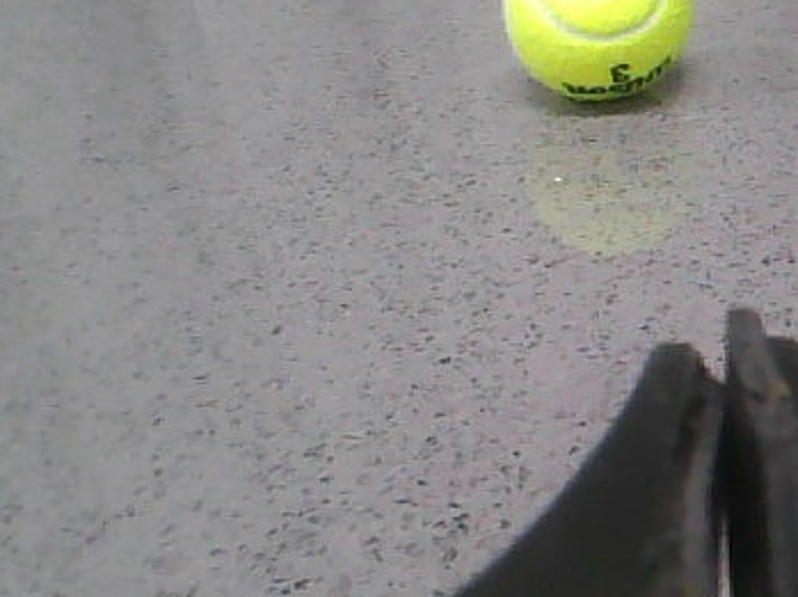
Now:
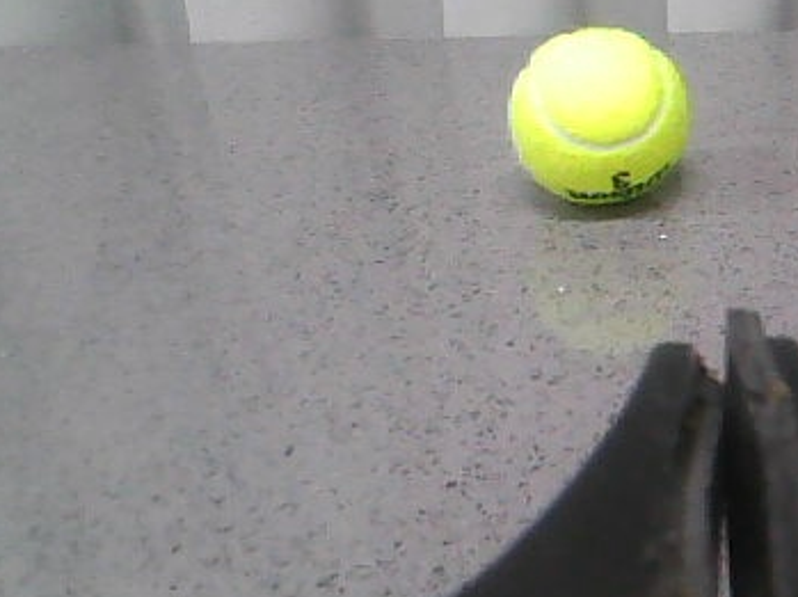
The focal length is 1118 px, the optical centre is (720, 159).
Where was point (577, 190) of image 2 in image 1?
[575, 85]
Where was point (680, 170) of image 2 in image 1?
[681, 67]
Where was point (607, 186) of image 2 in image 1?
[605, 79]
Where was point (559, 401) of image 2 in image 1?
[556, 283]
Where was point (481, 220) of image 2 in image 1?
[476, 116]
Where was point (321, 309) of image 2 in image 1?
[311, 199]
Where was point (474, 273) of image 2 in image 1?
[469, 165]
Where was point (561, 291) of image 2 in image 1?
[559, 182]
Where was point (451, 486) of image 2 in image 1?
[445, 362]
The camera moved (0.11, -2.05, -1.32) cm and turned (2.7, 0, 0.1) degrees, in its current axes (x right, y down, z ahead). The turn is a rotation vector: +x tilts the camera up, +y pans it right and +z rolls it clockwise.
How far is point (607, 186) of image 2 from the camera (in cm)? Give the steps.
Match in image 1: (605, 79)
Lens distortion: small
With the camera's turn undone = (605, 79) rotated by (-2.7, 0, -0.1) degrees = (605, 132)
Disparity in y = 132 - 186 = -54 px
Pixels from centre = 132 - 159 = -27 px
Depth = (focal length · move down - pixels from centre · move ahead) / disparity = (1118 · (-2.05) - (-27) · (-1.32)) / (-54) = (-2291.9 - 35.64) / (-54) = -2327.54 / (-54) = 43.1 cm
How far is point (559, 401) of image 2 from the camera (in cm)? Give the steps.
Match in image 1: (556, 283)
Lens distortion: small
With the camera's turn undone = (556, 283) rotated by (-2.7, 0, -0.1) degrees = (555, 337)
Disparity in y = 337 - 401 = -64 px
Pixels from centre = 337 - 159 = 178 px
Depth = (focal length · move down - pixels from centre · move ahead) / disparity = (1118 · (-2.05) - 178 · (-1.32)) / (-64) = (-2291.9 - (-234.96)) / (-64) = -2056.94 / (-64) = 32.1 cm
